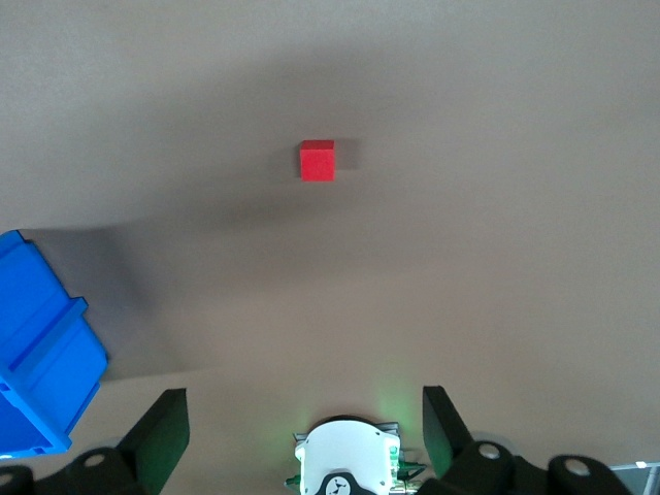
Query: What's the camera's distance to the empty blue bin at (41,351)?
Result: around 486 mm
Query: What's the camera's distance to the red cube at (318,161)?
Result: around 418 mm
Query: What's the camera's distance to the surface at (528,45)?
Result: around 386 mm
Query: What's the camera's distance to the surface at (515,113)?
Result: around 420 mm
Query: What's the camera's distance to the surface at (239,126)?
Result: around 435 mm
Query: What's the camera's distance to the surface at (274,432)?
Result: around 711 mm
